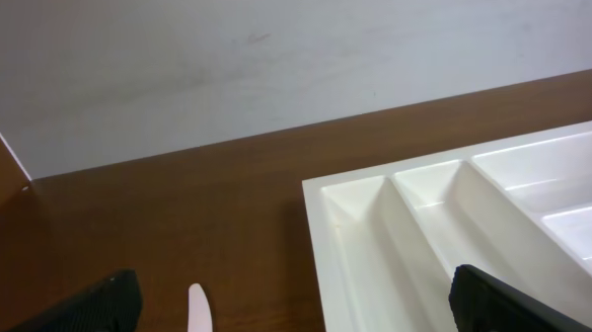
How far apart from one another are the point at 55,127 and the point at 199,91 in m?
0.280

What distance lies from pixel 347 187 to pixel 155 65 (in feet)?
1.344

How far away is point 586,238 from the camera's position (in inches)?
10.51

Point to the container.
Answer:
(429,228)

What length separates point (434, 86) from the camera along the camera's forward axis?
0.589m

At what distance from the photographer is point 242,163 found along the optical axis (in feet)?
1.763

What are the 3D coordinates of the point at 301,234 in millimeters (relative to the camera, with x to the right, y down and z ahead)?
(6, 76, 364)

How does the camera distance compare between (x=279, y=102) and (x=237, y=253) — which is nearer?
(x=237, y=253)

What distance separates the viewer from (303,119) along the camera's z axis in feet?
2.011

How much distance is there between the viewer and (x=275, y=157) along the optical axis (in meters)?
0.532

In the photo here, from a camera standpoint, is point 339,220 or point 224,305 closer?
point 224,305

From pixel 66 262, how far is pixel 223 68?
0.366m

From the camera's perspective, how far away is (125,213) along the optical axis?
0.479 meters

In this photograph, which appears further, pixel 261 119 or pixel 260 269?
pixel 261 119

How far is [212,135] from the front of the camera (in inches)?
24.44

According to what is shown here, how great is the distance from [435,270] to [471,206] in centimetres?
11.0

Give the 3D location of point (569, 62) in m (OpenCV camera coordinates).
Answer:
(0.482, -0.183, 0.572)

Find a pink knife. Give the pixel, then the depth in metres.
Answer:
(198, 319), 0.292 metres

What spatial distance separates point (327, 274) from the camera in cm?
24.4
